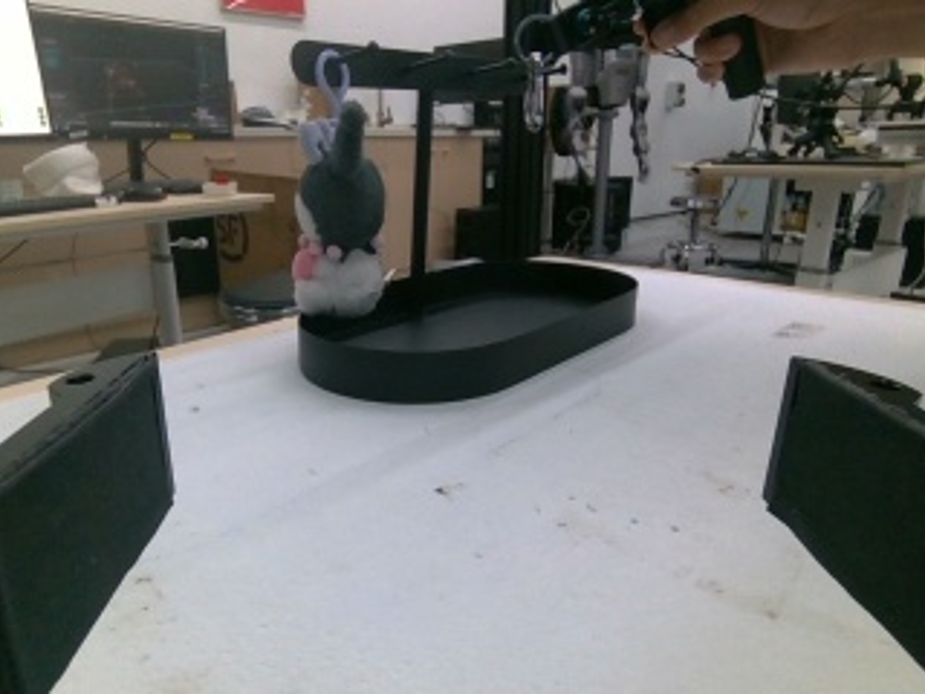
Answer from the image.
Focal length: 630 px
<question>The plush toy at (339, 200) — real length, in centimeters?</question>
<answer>11.6 centimeters.</answer>
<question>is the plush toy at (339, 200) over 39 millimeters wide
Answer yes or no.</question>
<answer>Yes.</answer>
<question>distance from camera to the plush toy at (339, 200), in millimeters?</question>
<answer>366 millimeters.</answer>
